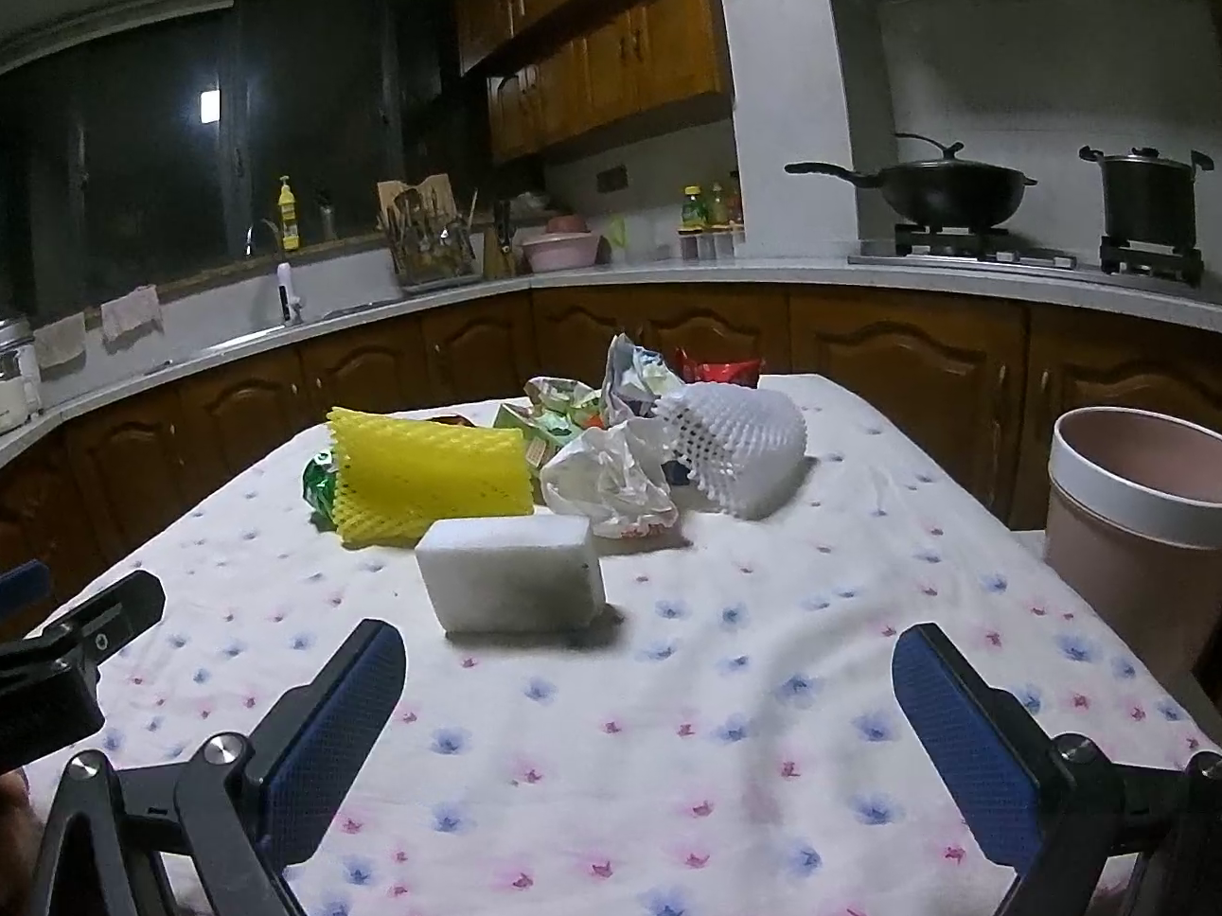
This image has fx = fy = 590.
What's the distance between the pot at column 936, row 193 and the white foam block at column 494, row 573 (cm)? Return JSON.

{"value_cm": 109.8}

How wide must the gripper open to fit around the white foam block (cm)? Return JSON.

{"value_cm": 5.5}

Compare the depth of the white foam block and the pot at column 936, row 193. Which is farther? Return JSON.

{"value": "pot"}

